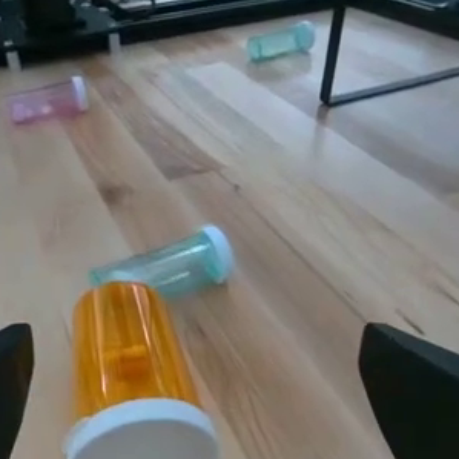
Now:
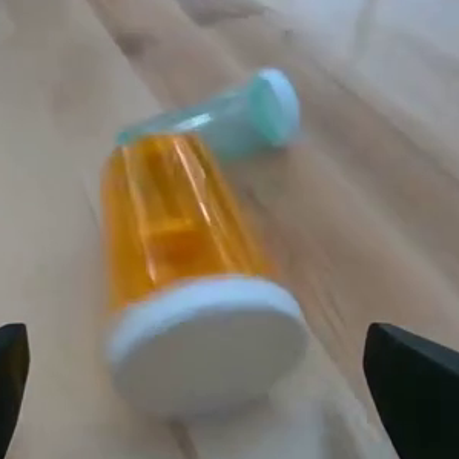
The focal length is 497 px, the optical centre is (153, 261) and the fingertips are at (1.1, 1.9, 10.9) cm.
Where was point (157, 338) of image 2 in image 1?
[104, 442]
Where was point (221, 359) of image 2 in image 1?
out of view
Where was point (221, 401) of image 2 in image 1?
out of view
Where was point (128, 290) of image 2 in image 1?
[87, 402]
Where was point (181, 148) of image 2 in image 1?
[138, 293]
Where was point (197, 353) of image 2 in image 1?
[135, 455]
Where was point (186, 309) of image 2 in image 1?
[126, 421]
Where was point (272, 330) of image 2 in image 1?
[191, 442]
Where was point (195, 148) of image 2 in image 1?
[149, 293]
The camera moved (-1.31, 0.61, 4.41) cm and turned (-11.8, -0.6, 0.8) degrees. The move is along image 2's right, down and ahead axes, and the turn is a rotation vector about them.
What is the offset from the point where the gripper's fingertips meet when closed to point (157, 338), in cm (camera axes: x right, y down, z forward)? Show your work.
In image 1: (104, 442)
Lens distortion: small
Without the rotation = (104, 442) rotated by (11.8, 0.6, -0.8) degrees = (113, 333)
Disparity in x = 113 - 157 = -44 px
Pixels from centre = 113 - 153 = -40 px
Depth = (focal length * move right - pixels from centre * move ahead) / disparity = (497 * (-1.31) - (-40) * 4.41) / (-44) = (-651.07 - (-176.4)) / (-44) = -474.67 / (-44) = 10.8 cm
Right of the camera = (x - centre x) * depth / focal length = (157 - 153) * 10.8 / 497 = 0.1 cm
Down from the camera = (y - centre y) * depth / focal length = (338 - 261) * 10.8 / 497 = 1.7 cm
From the fingertips = (right, down, depth) - fingertips = (0.1, 1.7, 10.8) - (1.1, 1.9, 10.9) = (-1.0, -0.2, -0.1) cm
Would closing now pinch that exact spot? yes
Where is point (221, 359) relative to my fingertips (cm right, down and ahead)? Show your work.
In image 1: out of view, so can't triangulate
Depth ~ 10.9 cm
Right of the camera = (x - centre x) * depth / focal length = (221 - 153) * 10.9 / 497 = 1.5 cm
Down from the camera = (y - centre y) * depth / focal length = (359 - 261) * 10.9 / 497 = 2.1 cm
From the fingertips = (right, down, depth) - fingertips = (1.5, 2.1, 10.9) - (1.1, 1.9, 10.9) = (0.4, 0.2, 0.0) cm
Would closing now pinch that exact spot? yes
